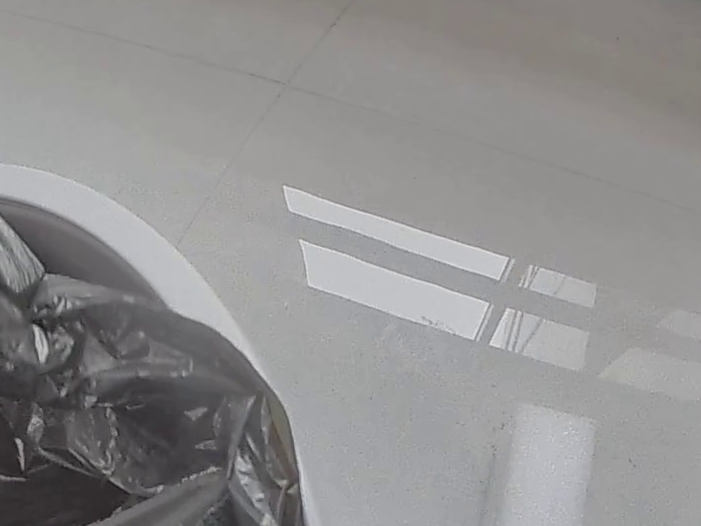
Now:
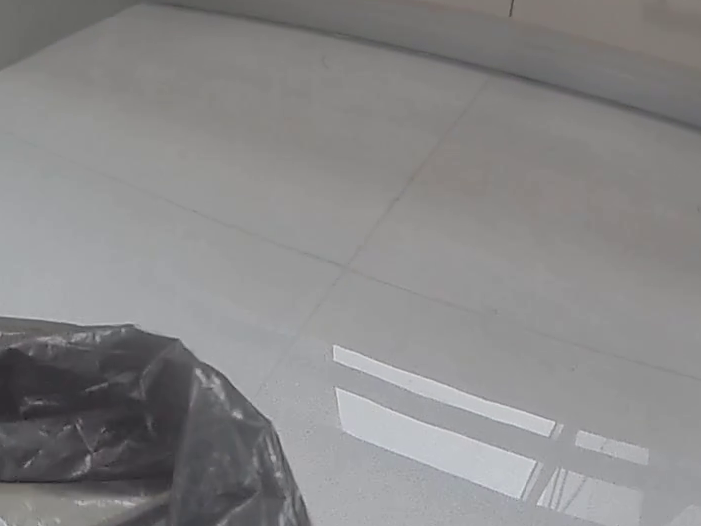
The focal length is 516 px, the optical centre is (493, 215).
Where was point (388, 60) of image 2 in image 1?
out of view
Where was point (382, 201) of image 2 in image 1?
[318, 26]
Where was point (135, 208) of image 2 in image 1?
[90, 49]
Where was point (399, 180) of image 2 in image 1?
[335, 8]
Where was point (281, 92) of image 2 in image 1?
out of view
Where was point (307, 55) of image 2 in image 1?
out of view
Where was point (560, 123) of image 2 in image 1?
out of view
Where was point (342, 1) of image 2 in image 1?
out of view
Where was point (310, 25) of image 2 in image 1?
out of view
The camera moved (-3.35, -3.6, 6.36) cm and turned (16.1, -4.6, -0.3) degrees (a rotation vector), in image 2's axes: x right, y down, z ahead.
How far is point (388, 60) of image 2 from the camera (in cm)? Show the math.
Same point in image 1: out of view, so can't triangulate
Depth ≈ 78.5 cm
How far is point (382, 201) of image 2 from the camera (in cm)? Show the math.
Same point in image 1: (318, 26)
Lens distortion: too large to triangulate
Depth ≈ 52.7 cm
